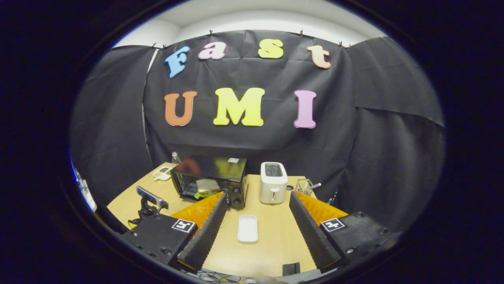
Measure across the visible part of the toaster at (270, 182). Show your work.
Physical span ~ 11.9 cm
Edges: (260, 182), (287, 183)
Apparent span = sqrt((287 - 260)**2 + (183 - 182)**2) = 27 px
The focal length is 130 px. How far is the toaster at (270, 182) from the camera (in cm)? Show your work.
Depth = focal length * physical span / apparent span = 130 * 11.9 / 27 = 57.3 cm
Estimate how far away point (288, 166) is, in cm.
89.0
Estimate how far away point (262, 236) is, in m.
0.352
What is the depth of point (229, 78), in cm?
77.5
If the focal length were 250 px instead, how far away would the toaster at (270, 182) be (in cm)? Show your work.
Depth = focal length * physical span / apparent span = 250 * 11.9 / 27 = 110.2 cm
